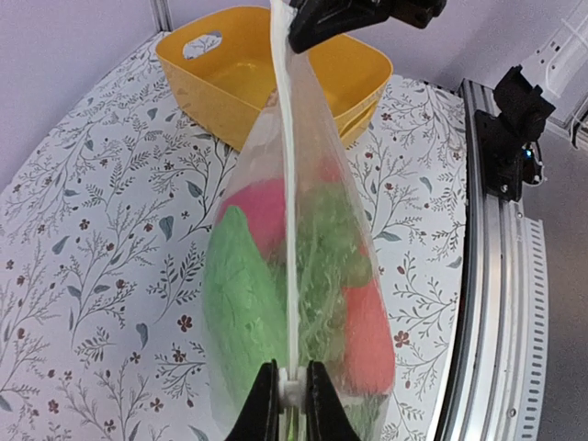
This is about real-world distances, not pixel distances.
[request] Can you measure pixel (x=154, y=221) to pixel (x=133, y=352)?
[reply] 15.9 cm
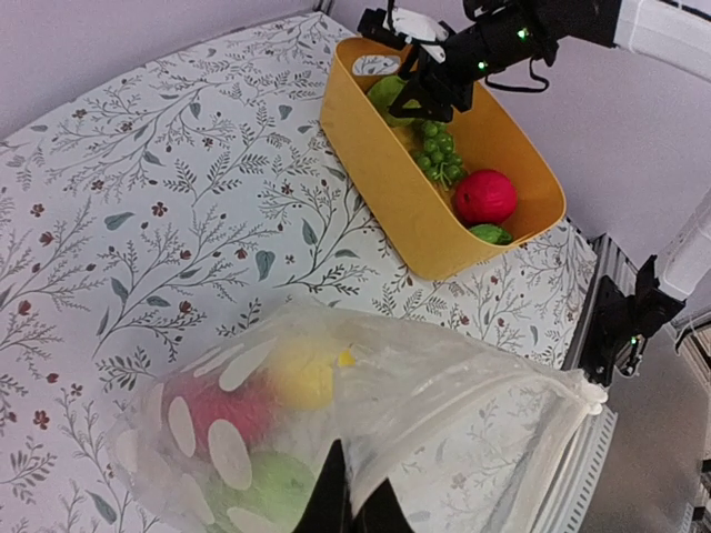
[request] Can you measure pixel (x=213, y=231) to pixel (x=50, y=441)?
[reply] 25.7 cm
